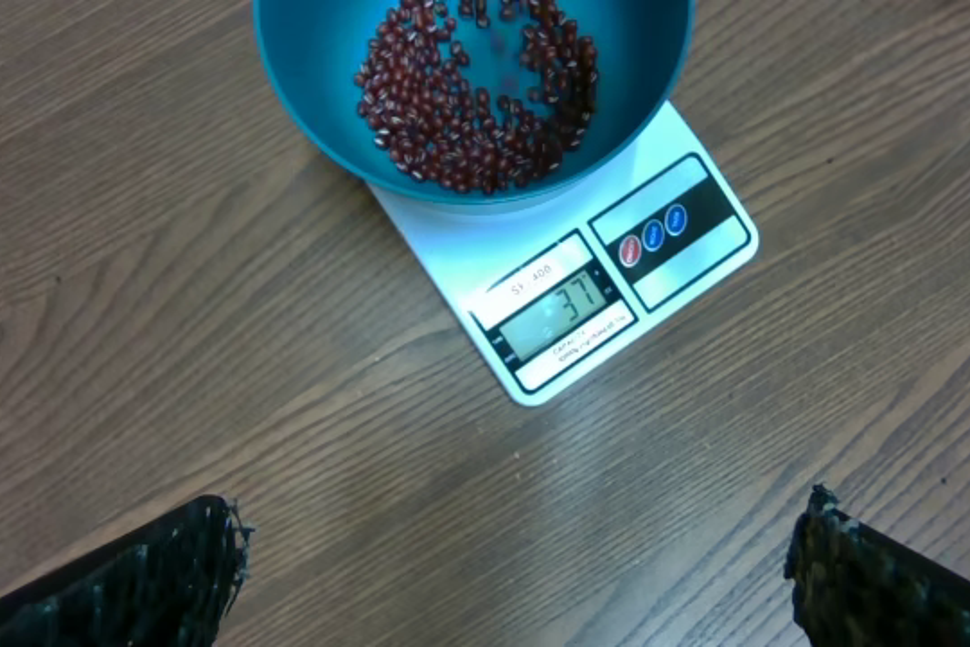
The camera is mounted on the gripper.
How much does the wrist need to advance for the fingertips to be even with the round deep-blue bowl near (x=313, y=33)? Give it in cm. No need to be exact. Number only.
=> 21
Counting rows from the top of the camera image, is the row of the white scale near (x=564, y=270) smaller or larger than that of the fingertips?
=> smaller
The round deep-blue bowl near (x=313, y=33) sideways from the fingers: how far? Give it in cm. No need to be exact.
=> left: 9
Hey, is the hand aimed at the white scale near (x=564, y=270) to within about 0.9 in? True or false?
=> false
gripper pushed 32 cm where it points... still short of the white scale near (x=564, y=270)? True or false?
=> false
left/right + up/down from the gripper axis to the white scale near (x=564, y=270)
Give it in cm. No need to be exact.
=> right: 2; down: 3
